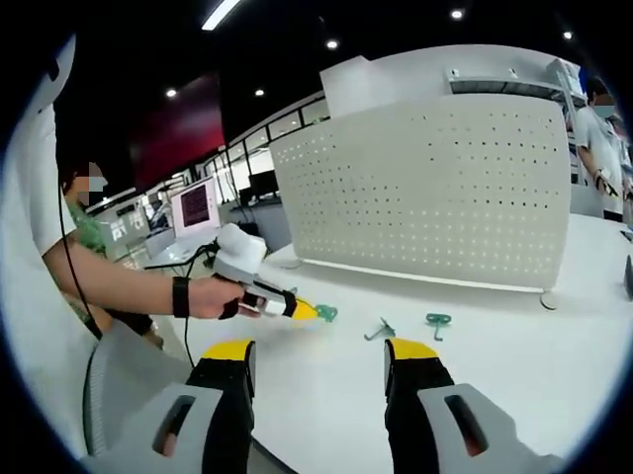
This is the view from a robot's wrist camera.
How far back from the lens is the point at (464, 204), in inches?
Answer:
About 12.1 inches.
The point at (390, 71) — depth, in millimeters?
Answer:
About 1929 millimeters.
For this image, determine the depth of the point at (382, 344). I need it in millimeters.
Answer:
About 290 millimeters.
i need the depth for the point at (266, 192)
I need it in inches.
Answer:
About 113.3 inches.
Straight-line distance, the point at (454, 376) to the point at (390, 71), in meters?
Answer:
About 3.100 meters.
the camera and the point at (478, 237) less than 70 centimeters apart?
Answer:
Yes.
